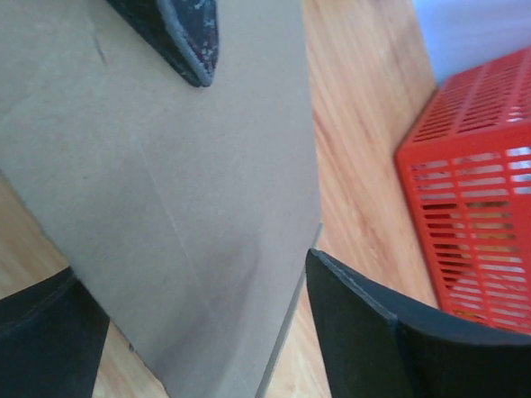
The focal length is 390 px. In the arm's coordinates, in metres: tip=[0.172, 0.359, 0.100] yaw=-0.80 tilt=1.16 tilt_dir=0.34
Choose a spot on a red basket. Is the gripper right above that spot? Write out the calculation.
Red basket: at (497, 157)
Where the gripper would land: (99, 260)
Error right in the image ≈ 0.380 m
Error up in the image ≈ 0.101 m
Image right, in the arm's axes = (cos(yaw), sin(yaw)) = (cos(-0.80), sin(-0.80)) = (0.697, -0.717)
Image up, in the arm's axes = (-sin(yaw), cos(yaw)) = (0.717, 0.697)
Move = error right · image right + error up · image up = 0.380 · (0.697, -0.717) + 0.101 · (0.717, 0.697) = (0.337, -0.202) m
New position = tip + move = (0.172, 0.359) + (0.337, -0.202) = (0.509, 0.157) m
Distance to move = √(0.337² + (-0.202)²) = 0.393 m
Lined up (within 0.02 m)? 0.393 ≥ 0.02, so no
